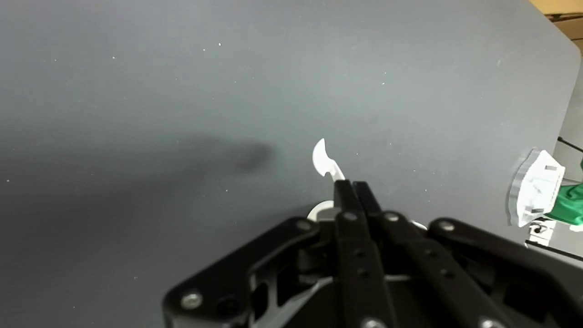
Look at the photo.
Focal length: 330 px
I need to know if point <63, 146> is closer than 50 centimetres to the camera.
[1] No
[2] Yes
[2] Yes
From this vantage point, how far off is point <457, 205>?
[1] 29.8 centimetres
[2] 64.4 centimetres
[2] 64.4 centimetres
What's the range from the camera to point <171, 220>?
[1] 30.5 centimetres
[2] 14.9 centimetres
[1] 30.5 centimetres
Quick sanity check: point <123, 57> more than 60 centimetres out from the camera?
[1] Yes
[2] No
[2] No
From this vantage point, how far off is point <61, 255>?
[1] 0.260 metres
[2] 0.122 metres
[1] 0.260 metres
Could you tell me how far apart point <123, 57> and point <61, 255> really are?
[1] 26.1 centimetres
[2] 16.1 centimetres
[2] 16.1 centimetres
